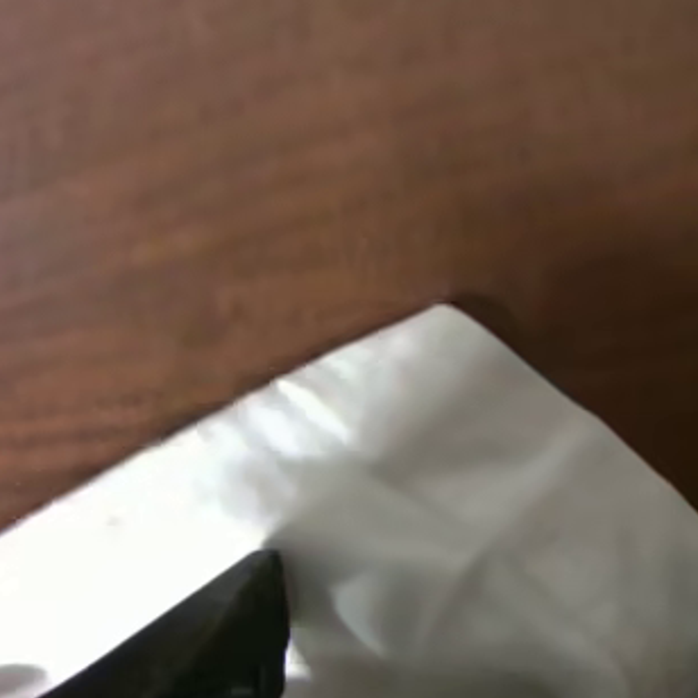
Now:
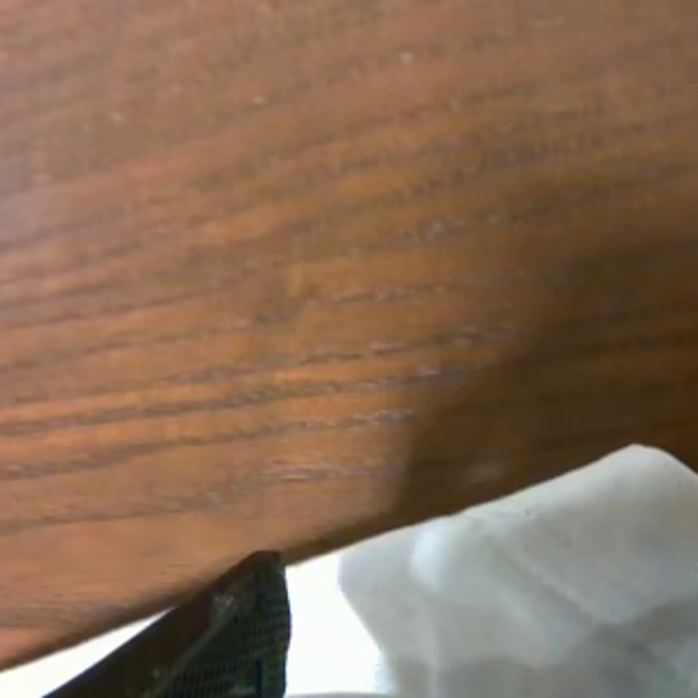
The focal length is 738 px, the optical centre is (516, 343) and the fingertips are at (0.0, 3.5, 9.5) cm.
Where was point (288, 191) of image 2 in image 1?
[219, 210]
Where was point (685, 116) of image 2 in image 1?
[613, 129]
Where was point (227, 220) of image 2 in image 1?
[158, 241]
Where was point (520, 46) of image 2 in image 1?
[448, 61]
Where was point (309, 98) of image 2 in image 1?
[241, 116]
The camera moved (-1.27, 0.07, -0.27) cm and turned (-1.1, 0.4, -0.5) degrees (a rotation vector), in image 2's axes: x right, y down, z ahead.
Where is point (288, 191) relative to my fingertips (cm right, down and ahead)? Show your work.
Match in image 1: (219, 210)
Lens distortion: small
Without the rotation = (219, 210) rotated by (1.1, -0.4, 0.5) degrees = (213, 192)
Parallax in x = 213 - 288 = -75 px
Pixels from centre = 213 - 516 = -303 px
Depth = (focal length · move right - pixels from centre · move ahead) / parallax = (738 · (-1.27) - (-303) · (-0.27)) / (-75) = (-937.26 - 81.81) / (-75) = -1019.07 / (-75) = 13.6 cm
Right of the camera = (x - centre x) · depth / focal length = (288 - 516) · 13.6 / 738 = -4.2 cm
Down from the camera = (y - centre y) · depth / focal length = (191 - 343) · 13.6 / 738 = -2.8 cm
From the fingertips = (right, down, depth) - fingertips = (-4.2, -2.8, 13.6) - (0.0, 3.5, 9.5) = (-4.2, -6.3, 4.1) cm
Would the fingertips close on that exact spot? no
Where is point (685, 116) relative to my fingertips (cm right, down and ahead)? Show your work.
Match in image 1: (613, 129)
Lens distortion: small
Without the rotation = (613, 129) rotated by (1.1, -0.4, 0.5) degrees = (610, 115)
Parallax in x = 610 - 685 = -75 px
Pixels from centre = 610 - 516 = 94 px
Depth = (focal length · move right - pixels from centre · move ahead) / parallax = (738 · (-1.27) - 94 · (-0.27)) / (-75) = (-937.26 - (-25.38)) / (-75) = -911.88 / (-75) = 12.2 cm
Right of the camera = (x - centre x) · depth / focal length = (685 - 516) · 12.2 / 738 = 2.8 cm
Down from the camera = (y - centre y) · depth / focal length = (116 - 343) · 12.2 / 738 = -3.8 cm
From the fingertips = (right, down, depth) - fingertips = (2.8, -3.8, 12.2) - (0.0, 3.5, 9.5) = (2.8, -7.3, 2.7) cm
Would the fingertips close on that exact spot? no
